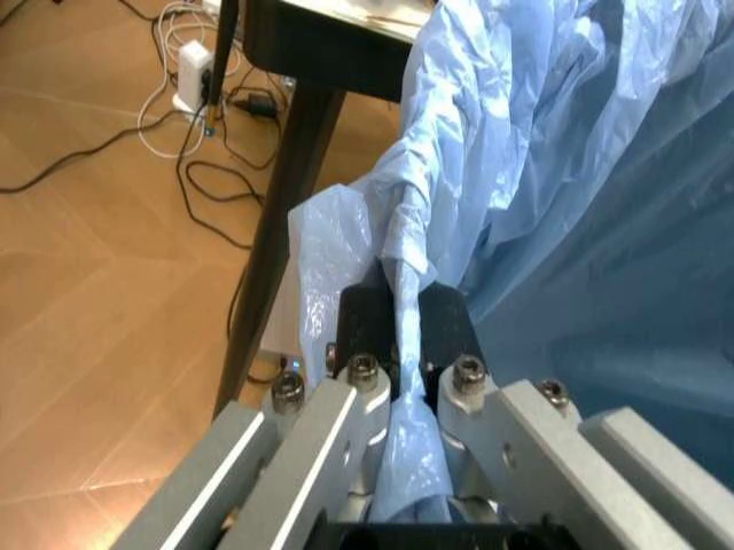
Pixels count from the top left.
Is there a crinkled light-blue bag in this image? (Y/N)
Y

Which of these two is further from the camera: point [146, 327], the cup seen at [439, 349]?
The camera can't see the cup from here.

